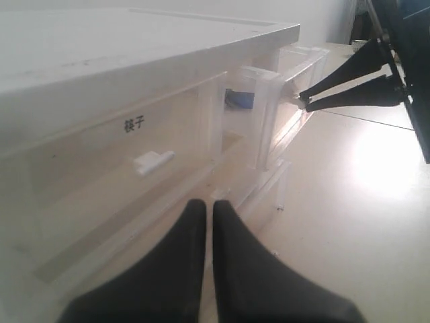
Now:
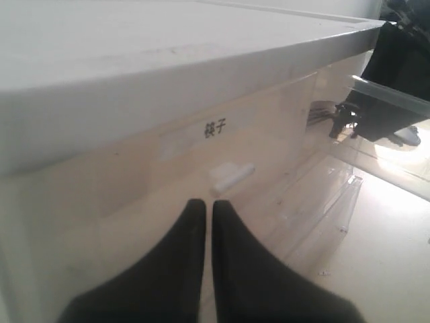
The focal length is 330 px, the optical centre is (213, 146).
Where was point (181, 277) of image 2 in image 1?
on the gripper
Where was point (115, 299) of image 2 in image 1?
on the gripper
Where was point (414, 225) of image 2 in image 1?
[361, 211]
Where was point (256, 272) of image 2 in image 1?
on the gripper
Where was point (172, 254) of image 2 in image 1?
on the gripper
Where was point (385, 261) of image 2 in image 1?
[331, 242]
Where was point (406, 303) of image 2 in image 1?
[345, 277]
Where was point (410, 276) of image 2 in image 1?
[352, 254]
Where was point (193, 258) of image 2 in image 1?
on the gripper
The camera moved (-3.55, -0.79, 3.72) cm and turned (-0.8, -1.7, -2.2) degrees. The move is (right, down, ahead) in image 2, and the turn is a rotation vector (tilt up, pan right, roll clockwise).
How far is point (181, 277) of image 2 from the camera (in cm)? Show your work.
Same point in image 1: it moves with the camera, so can't triangulate
Depth ~ 6.7 cm
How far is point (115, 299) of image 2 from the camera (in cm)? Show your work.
Same point in image 1: it moves with the camera, so can't triangulate
Depth ~ 5.7 cm
